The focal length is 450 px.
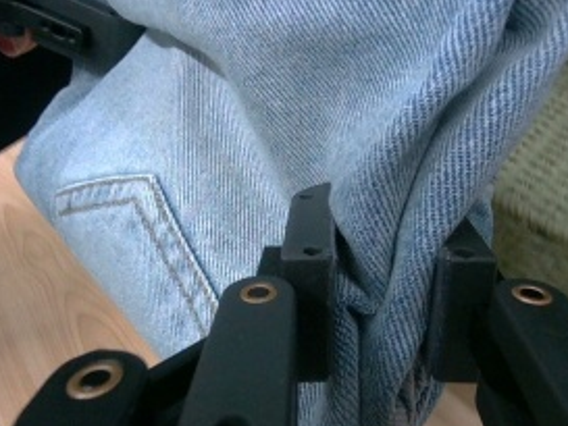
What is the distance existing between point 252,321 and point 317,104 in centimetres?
5.7

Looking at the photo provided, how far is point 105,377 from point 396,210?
0.176 ft

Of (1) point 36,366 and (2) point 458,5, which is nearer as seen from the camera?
(2) point 458,5

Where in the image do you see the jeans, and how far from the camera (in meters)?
[300,90], 0.106 meters

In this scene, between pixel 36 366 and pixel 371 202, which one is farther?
pixel 36 366

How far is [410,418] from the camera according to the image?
88 mm

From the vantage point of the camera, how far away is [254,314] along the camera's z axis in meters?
0.067

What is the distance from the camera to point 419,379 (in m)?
0.087

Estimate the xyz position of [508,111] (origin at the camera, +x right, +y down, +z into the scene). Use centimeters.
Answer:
(3.9, -1.8, 7.5)

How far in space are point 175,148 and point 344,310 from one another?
3.62 inches

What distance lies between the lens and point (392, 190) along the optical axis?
82 millimetres

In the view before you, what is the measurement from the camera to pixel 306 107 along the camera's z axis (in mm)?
107

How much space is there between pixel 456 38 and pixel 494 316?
4.7 cm

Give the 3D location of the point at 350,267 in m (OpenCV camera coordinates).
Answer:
(0.013, 0.011, 0.089)

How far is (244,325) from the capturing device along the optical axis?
0.213 ft

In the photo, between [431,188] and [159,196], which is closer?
[431,188]

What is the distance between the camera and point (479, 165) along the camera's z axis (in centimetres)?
7.7

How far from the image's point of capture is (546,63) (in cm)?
7.3
